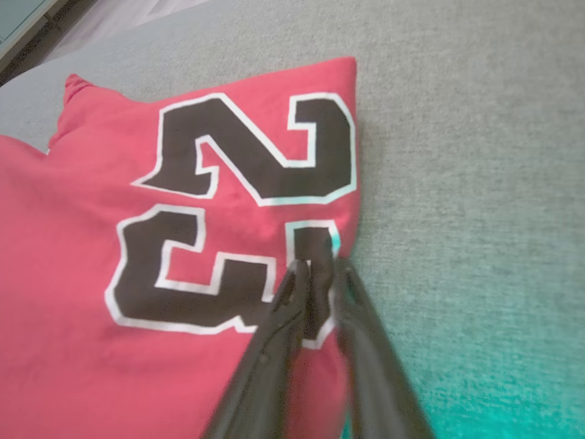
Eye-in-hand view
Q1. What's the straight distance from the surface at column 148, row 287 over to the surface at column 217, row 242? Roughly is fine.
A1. 2 cm.

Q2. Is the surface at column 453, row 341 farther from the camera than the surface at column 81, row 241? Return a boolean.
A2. False

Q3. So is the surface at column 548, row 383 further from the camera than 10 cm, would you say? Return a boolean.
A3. False

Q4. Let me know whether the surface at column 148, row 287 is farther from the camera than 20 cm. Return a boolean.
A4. False

